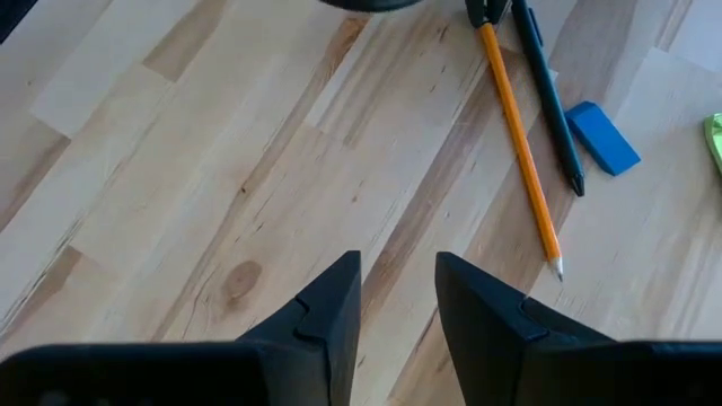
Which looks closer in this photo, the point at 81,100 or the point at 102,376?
the point at 102,376

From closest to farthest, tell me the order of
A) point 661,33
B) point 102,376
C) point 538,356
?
point 102,376, point 538,356, point 661,33

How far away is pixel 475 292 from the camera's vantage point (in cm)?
7.7

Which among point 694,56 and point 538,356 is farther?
point 694,56

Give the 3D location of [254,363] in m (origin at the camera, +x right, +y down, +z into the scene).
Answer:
(-0.011, 0.015, 0.034)

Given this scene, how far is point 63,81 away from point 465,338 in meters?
0.314

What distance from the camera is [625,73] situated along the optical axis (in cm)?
23.9

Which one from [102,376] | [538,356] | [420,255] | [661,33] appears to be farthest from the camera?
[661,33]

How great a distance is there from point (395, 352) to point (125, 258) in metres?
0.176

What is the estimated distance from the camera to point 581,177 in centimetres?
22.1

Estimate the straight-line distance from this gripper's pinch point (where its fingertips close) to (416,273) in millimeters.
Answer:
114

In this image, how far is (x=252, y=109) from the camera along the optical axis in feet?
0.805

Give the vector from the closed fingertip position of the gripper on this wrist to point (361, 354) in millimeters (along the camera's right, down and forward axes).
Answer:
(-14, 69, 102)

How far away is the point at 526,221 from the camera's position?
22.3 cm

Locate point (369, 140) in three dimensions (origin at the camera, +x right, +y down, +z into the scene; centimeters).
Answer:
(0.1, -4.1, 23.8)

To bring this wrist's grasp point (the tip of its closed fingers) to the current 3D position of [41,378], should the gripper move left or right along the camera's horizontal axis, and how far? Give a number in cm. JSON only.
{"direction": "left", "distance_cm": 4.2}

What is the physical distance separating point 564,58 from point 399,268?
0.178m

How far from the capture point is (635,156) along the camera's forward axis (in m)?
0.222

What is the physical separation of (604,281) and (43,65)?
0.399m

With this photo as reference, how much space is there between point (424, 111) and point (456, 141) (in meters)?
0.029

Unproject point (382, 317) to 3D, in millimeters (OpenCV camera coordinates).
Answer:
(9, 67, 215)

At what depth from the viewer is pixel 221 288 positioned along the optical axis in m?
0.222

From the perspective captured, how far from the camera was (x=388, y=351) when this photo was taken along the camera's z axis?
21.1 centimetres

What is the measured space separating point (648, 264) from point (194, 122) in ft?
0.977

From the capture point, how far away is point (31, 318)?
22.3cm

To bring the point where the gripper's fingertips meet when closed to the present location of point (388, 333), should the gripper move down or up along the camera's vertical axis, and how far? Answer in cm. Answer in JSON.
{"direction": "down", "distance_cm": 5.7}

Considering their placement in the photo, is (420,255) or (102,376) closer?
(102,376)
